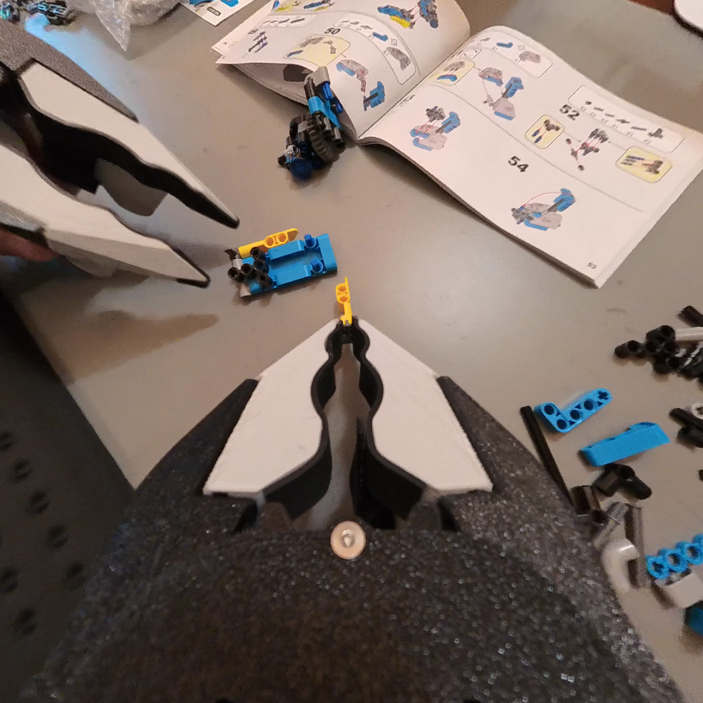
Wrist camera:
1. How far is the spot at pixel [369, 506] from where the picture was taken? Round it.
0.15 metres
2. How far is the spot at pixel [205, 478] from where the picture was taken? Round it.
0.07 metres
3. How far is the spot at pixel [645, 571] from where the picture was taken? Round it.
0.12 metres
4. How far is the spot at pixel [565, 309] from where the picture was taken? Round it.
0.16 metres
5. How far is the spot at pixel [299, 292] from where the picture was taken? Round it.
0.19 metres
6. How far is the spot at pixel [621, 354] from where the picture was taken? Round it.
0.15 metres
